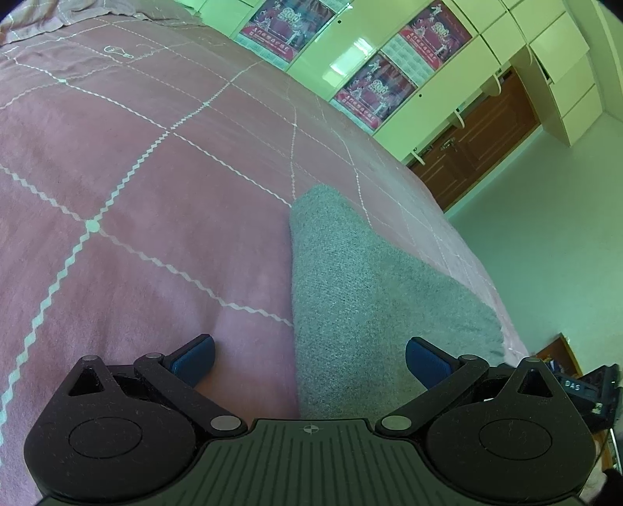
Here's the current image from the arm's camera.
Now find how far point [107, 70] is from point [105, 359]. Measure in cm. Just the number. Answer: 34.1
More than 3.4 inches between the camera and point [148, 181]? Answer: yep
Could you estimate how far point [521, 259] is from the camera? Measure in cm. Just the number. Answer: 215.4
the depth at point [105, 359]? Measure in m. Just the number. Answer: 0.090
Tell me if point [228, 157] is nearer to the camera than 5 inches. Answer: nope
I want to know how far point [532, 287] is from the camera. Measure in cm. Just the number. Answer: 200.7
